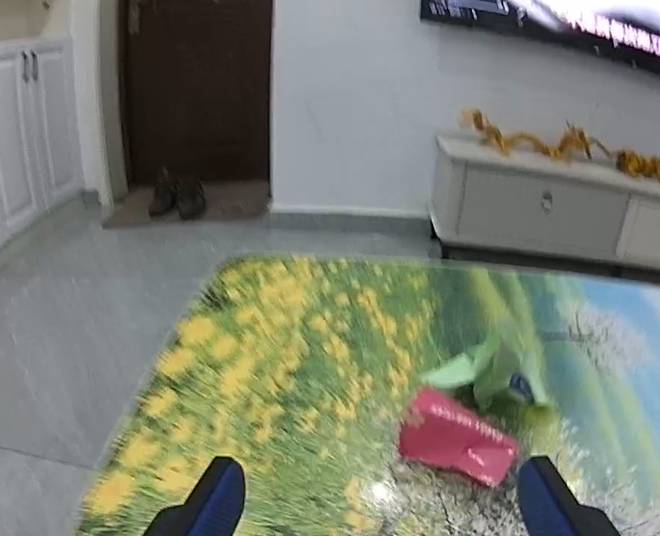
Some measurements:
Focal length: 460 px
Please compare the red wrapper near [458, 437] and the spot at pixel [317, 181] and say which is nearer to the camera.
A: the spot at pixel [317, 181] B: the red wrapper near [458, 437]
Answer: B
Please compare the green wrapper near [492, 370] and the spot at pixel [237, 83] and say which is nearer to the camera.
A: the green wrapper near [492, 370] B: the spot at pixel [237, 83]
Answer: A
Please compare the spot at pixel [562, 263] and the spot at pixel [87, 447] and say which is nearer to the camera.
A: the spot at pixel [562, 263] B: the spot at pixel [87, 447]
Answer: B
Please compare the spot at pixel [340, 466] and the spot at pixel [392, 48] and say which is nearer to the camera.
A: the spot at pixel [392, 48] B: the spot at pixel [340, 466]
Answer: B
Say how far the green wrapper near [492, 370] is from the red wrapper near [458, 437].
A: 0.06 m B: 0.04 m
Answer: A
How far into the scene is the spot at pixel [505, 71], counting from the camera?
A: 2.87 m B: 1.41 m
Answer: B
